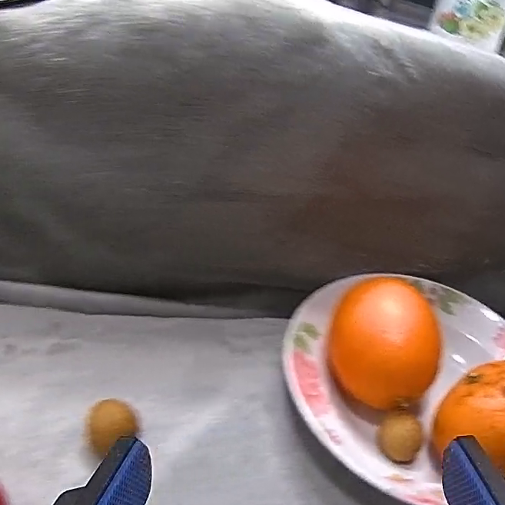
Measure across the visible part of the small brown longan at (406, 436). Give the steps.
True size ≈ 2.5 cm
Edges: (376, 436), (423, 436)
Apparent size = 423 − 376 = 47 px
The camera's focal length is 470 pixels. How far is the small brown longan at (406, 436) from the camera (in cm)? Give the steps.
Distance = focal length × true size ÷ apparent size = 470 × 2.5 ÷ 47 = 25.0 cm
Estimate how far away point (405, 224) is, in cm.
29.2
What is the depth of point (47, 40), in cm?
17.8
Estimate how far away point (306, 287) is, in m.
0.315
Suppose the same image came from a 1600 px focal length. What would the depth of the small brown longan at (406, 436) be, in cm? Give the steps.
Distance = focal length × true size ÷ apparent size = 1600 × 2.5 ÷ 47 = 85.1 cm
